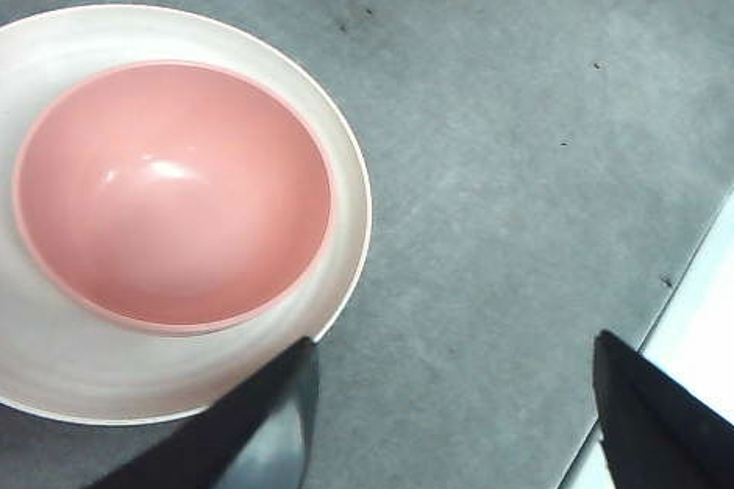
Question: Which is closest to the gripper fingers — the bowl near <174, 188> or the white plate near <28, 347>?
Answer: The white plate.

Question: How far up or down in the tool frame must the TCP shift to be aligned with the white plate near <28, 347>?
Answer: Down by 0.071 m.

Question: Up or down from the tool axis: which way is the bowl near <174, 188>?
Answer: Down.

